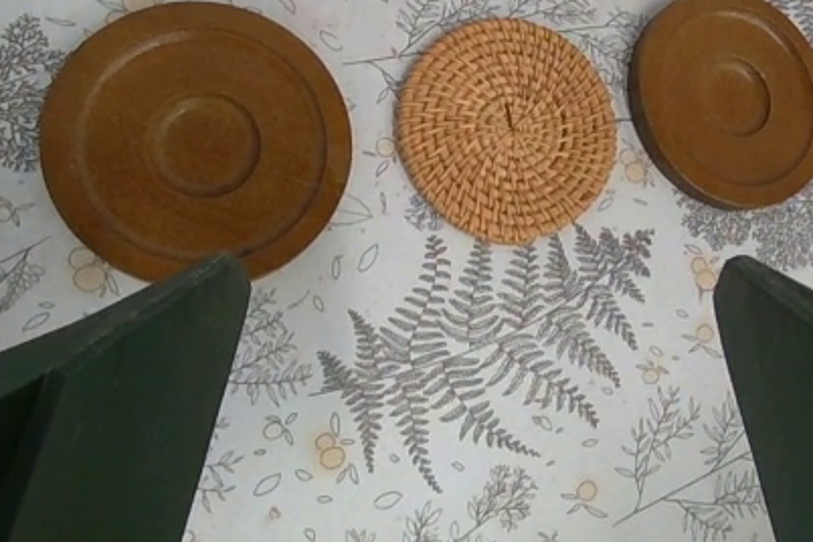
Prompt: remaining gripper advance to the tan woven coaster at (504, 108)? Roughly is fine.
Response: 16 centimetres

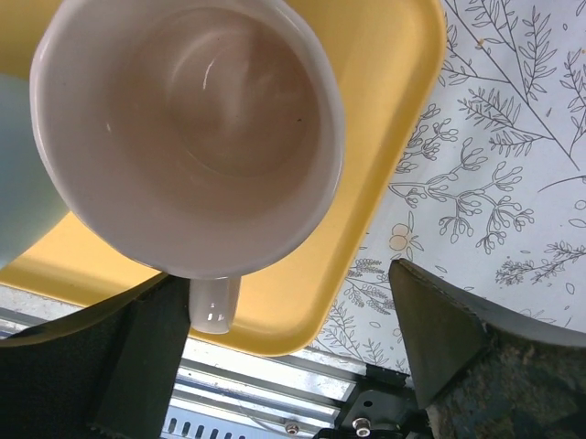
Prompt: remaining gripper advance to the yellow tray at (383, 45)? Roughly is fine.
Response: 9 centimetres

